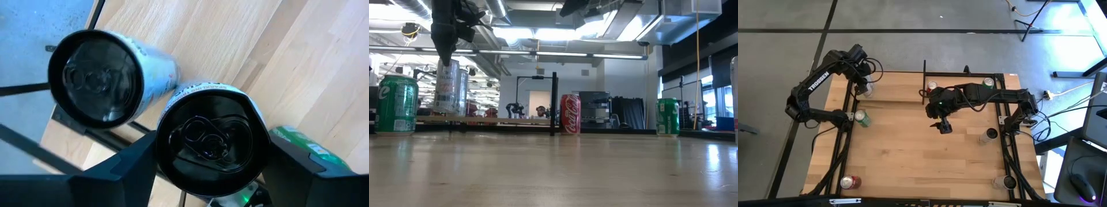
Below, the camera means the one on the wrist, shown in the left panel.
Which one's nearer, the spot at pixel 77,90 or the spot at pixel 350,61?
the spot at pixel 77,90
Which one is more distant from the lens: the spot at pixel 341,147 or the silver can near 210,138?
the spot at pixel 341,147
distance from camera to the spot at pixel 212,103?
approximately 3.5 inches
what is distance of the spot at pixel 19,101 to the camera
approximately 53.7 inches
